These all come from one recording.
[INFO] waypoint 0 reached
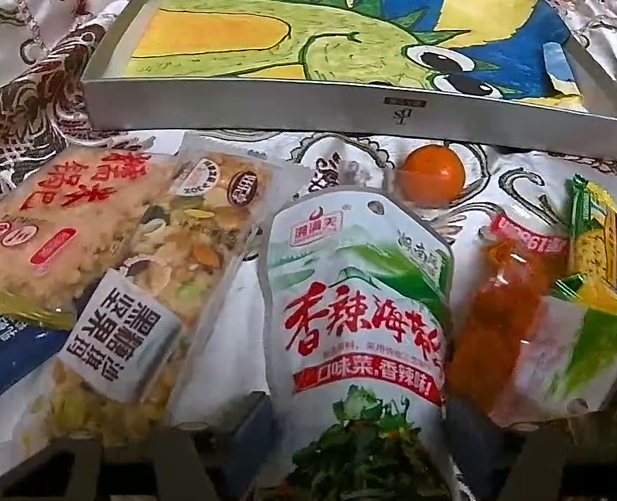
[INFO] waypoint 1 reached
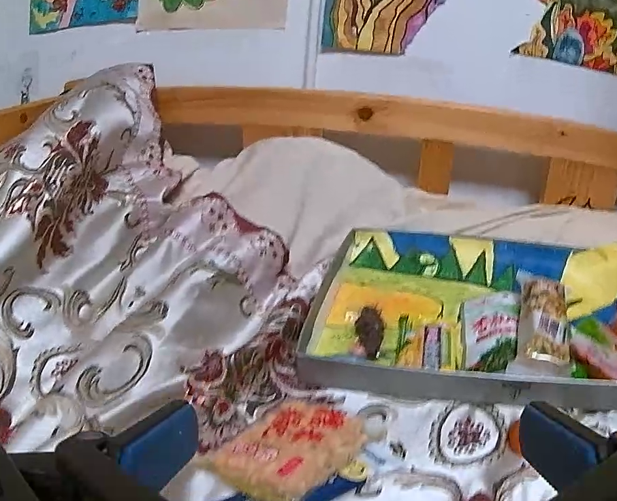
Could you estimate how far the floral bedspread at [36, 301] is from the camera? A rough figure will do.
421 millimeters
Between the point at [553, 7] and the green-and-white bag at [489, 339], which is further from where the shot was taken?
the point at [553, 7]
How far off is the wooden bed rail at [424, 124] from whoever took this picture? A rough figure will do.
682 millimeters
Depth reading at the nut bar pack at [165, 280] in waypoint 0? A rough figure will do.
153 millimeters
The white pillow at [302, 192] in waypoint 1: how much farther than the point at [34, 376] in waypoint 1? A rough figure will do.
276 millimeters
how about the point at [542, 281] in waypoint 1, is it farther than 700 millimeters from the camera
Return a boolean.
false
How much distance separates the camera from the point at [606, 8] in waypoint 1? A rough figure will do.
618 millimeters
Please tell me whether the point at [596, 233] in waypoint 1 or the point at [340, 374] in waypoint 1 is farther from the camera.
the point at [596, 233] in waypoint 1
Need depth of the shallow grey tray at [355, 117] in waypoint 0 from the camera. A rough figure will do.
281 millimeters
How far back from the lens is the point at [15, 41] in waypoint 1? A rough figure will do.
807 millimeters
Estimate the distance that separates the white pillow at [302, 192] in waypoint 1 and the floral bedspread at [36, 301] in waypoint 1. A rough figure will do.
350 millimeters
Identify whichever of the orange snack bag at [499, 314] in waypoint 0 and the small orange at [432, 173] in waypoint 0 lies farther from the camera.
the small orange
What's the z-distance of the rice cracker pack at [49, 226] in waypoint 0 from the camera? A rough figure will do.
174 millimeters
